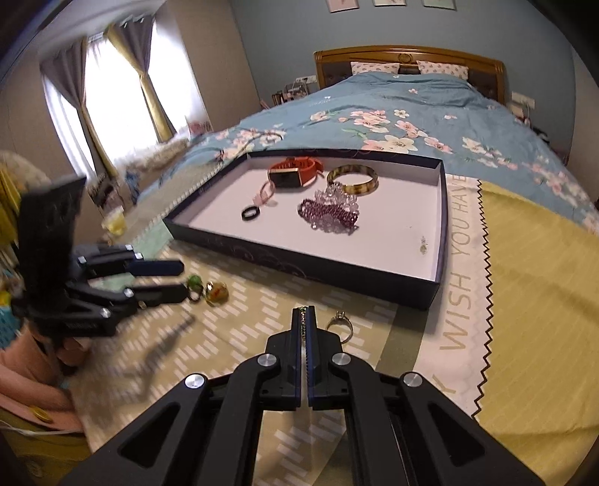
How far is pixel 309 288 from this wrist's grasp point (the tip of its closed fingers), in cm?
5.0

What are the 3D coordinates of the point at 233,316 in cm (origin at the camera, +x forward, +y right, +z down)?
(17.2, -5.3, 4.5)

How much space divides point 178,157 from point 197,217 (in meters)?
2.152

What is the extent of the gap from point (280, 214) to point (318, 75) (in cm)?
240.6

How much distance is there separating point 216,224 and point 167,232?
3.57 inches

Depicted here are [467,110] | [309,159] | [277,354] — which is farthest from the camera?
[467,110]

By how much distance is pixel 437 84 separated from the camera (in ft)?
3.541

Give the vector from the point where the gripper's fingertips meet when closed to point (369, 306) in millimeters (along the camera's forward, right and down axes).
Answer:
(25, 47, -3)

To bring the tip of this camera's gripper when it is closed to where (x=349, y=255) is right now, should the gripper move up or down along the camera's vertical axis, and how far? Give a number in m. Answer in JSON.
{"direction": "up", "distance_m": 0.039}

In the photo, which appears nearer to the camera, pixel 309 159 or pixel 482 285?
pixel 482 285

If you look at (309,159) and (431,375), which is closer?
(431,375)

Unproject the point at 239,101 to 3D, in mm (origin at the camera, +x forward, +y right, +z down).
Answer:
(2211, -736, -1888)

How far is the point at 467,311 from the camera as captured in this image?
0.130m

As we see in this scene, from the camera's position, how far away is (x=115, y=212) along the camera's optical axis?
33.5cm

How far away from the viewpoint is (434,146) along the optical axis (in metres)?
0.471

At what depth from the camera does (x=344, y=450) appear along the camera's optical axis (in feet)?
0.303

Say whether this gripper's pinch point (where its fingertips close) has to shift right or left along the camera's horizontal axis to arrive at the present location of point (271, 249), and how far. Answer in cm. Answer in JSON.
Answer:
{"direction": "left", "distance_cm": 2.3}

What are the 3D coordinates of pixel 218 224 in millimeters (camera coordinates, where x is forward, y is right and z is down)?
(265, -100, -42)

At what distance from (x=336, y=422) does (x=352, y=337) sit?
0.057 m

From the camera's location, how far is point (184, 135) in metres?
2.089

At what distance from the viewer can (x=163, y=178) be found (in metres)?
0.883

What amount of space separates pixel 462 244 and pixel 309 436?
193 millimetres

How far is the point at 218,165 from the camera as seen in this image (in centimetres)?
42.2

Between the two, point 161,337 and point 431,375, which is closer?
point 431,375

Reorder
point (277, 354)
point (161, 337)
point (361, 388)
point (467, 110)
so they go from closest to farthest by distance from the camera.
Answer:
point (361, 388) → point (277, 354) → point (161, 337) → point (467, 110)

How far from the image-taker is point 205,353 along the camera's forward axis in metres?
0.153

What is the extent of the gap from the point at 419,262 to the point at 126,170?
8.096ft
